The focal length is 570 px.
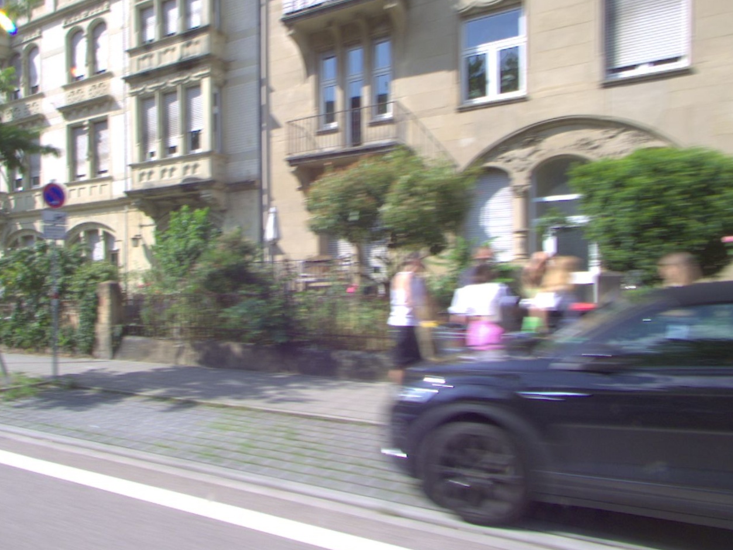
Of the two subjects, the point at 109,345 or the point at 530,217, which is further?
the point at 530,217

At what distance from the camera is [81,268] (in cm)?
1225

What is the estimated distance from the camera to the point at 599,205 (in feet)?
32.3

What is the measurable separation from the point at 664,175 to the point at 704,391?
677 centimetres

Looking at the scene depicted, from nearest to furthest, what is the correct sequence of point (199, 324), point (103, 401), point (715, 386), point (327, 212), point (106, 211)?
point (715, 386), point (103, 401), point (327, 212), point (199, 324), point (106, 211)

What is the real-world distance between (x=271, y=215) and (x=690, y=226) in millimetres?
10873

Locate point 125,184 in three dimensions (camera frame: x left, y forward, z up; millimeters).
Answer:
(8472, 19398, 3054)

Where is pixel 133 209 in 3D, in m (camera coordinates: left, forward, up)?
(8.04, 19.04, 2.17)

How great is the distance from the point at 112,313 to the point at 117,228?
9251mm

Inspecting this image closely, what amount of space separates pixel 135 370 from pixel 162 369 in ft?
1.53

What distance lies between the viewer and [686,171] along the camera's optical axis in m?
9.29

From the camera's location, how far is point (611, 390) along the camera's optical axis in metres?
3.50

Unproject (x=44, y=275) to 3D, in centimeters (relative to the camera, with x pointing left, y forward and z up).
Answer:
(757, 1269, 1)

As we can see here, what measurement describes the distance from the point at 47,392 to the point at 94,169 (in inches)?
565

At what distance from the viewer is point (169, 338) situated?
11.1m

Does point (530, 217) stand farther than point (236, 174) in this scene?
No

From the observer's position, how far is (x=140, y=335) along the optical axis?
11.6 meters

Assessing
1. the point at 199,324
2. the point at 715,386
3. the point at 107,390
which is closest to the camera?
the point at 715,386

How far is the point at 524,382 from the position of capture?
3.76 meters

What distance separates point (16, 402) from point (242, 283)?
4.84 meters

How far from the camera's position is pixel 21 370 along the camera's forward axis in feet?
31.4

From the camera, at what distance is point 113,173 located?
1960cm
